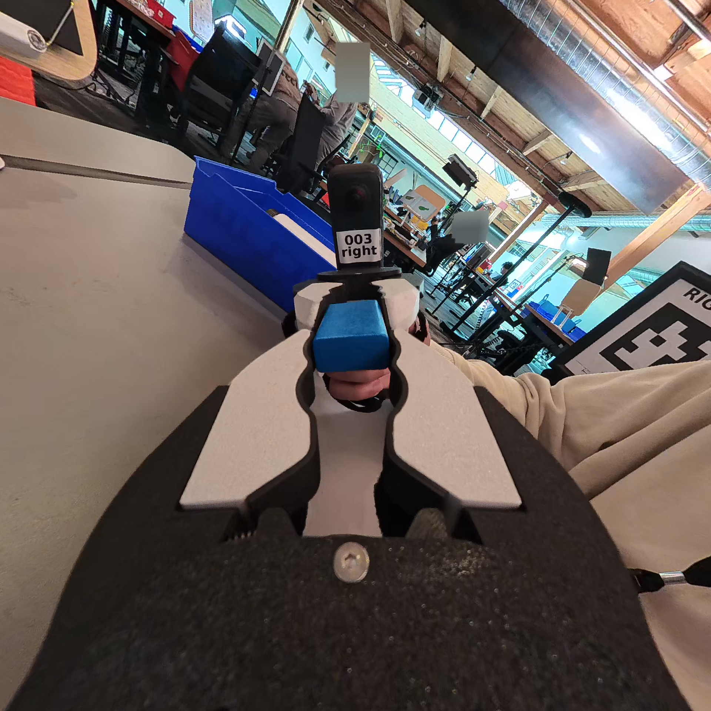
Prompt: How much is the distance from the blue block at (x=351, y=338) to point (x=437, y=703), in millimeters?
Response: 93

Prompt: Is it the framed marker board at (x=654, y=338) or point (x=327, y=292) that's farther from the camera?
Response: framed marker board at (x=654, y=338)

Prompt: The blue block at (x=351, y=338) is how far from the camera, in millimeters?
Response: 115

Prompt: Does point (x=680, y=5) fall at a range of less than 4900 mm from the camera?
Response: yep

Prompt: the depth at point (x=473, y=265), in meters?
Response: 3.917

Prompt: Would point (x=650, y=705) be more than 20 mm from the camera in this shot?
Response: yep

